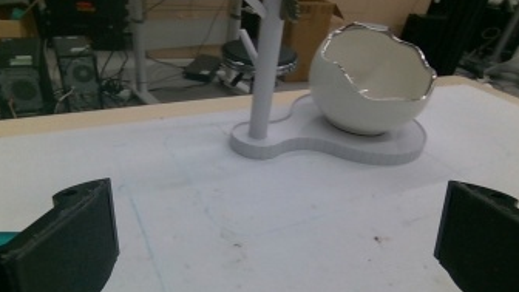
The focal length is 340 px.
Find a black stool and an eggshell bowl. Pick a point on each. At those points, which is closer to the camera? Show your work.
Black stool: at (237, 61), depth: about 125.8 cm
Eggshell bowl: at (373, 76), depth: about 42.0 cm
Comparison: 42.0 < 125.8
Closer: eggshell bowl
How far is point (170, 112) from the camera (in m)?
0.452
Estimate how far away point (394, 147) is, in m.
0.373
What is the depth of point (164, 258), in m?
0.233
